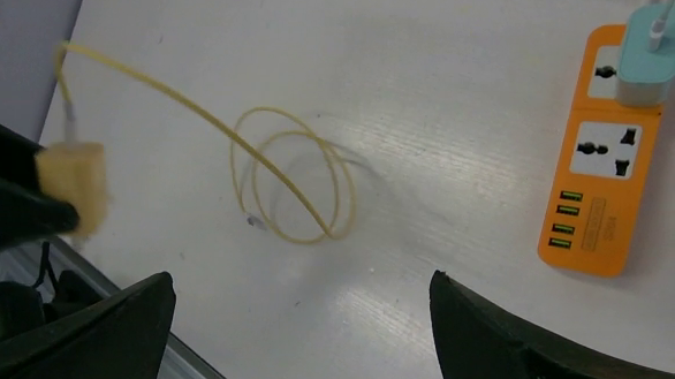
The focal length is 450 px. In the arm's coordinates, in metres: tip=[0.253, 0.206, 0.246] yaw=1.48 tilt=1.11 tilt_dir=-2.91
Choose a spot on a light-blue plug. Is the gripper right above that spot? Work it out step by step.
Light-blue plug: at (642, 62)
Where the gripper would land: (480, 286)
Error right in the picture ≈ 0.108 m
Error up in the picture ≈ 0.118 m
Picture right, in the arm's axes = (cos(yaw), sin(yaw)) = (cos(1.48), sin(1.48)) = (0.091, 0.996)
Picture up, in the arm's axes = (-sin(yaw), cos(yaw)) = (-0.996, 0.091)
Move = error right × picture right + error up × picture up = 0.108 × (0.091, 0.996) + 0.118 × (-0.996, 0.091) = (-0.108, 0.118) m
Goal = tip + move = (0.253, 0.206) + (-0.108, 0.118) = (0.145, 0.324) m
Length of the move = √((-0.108)² + 0.118²) = 0.160 m
Lined up (within 0.02 m)? 0.160 ≥ 0.02, so no
